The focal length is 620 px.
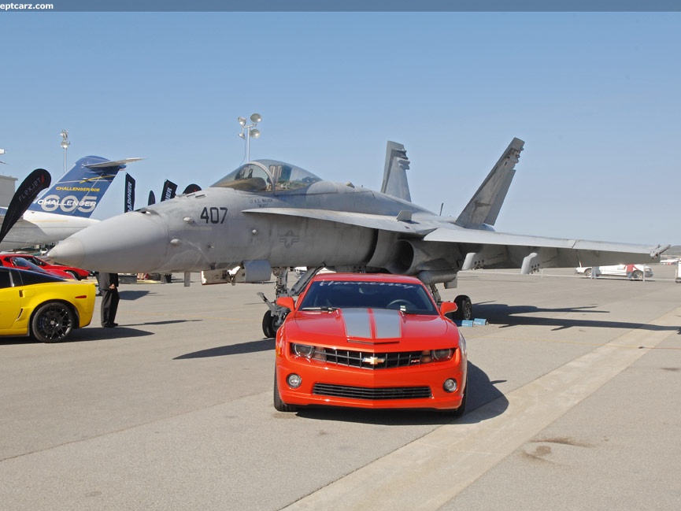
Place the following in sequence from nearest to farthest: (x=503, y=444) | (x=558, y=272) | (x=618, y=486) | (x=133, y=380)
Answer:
(x=618, y=486) < (x=503, y=444) < (x=133, y=380) < (x=558, y=272)

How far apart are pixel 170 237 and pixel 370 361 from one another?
16.9 ft

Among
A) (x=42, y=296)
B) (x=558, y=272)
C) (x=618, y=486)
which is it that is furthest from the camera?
(x=558, y=272)

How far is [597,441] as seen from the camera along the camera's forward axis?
5316 millimetres

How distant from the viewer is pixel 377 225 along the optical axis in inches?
528

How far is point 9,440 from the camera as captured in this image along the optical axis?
5.16 m

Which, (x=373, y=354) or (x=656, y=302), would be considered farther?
(x=656, y=302)

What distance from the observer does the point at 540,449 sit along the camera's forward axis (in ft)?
16.7

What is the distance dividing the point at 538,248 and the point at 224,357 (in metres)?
8.42

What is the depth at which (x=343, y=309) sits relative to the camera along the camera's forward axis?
7.00 m

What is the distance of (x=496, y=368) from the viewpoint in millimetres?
8991

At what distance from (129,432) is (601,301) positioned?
75.1 ft

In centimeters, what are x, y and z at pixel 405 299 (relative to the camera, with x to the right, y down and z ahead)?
(78, 53, 744)

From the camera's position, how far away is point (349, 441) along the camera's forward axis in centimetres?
525

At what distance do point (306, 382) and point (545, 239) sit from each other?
32.9 feet

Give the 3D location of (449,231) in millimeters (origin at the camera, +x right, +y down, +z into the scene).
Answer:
(2602, -561, 14782)

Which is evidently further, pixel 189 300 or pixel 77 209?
pixel 77 209

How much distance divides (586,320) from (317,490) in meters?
14.3

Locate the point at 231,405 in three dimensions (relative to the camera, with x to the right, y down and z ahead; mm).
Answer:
(-1138, 1558, 6519)

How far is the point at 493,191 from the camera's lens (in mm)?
19214

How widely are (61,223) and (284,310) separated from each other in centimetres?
2414

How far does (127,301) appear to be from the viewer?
21330 mm

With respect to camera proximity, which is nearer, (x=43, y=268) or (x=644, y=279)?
(x=43, y=268)
